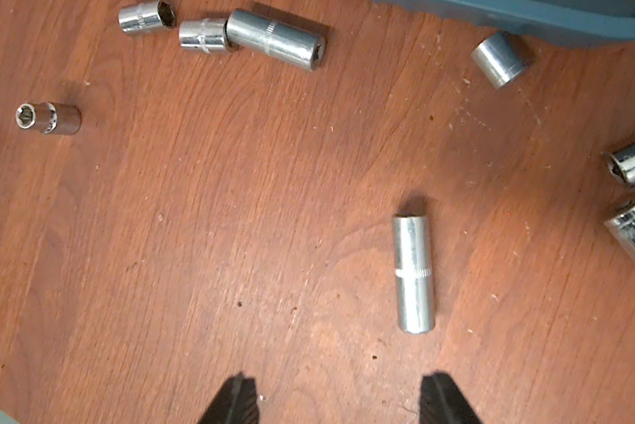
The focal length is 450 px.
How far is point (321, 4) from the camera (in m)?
0.223
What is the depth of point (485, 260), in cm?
20.2
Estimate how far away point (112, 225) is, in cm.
25.1
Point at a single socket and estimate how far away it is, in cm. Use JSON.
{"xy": [501, 58], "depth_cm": 18.8}
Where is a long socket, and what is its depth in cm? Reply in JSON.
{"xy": [413, 272], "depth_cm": 19.6}
